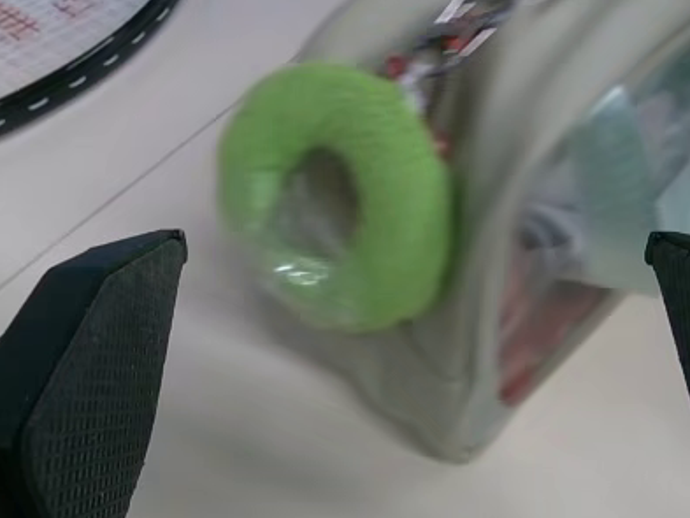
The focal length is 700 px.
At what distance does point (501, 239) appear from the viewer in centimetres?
16.8

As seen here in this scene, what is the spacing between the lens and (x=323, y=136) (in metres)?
0.166

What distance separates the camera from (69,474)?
67 mm

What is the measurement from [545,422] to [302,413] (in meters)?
0.091

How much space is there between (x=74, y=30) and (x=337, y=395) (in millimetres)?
327

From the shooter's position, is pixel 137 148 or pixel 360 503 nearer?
pixel 360 503

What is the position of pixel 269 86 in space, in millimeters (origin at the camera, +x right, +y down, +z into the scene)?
(-19, -44, 175)

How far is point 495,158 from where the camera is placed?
0.164 meters

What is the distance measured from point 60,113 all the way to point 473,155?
0.317 metres

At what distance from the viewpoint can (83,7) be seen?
0.472 m

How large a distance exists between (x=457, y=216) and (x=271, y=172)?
4.8cm

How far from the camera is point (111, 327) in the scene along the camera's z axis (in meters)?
0.076

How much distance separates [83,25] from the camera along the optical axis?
45.7 cm

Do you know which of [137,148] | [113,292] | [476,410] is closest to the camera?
[113,292]

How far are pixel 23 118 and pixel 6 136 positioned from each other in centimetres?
1.4

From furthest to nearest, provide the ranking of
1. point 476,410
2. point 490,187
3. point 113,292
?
point 476,410, point 490,187, point 113,292

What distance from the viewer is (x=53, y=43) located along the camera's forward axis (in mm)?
447

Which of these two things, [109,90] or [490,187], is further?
[109,90]

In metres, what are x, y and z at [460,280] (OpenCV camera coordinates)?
(0.029, 0.005, 0.177)

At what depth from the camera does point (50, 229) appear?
34.5 cm

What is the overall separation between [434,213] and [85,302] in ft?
0.343

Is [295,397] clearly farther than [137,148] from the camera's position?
No

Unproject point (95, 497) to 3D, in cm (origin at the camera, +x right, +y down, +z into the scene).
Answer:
(-2.5, 2.4, 7.2)
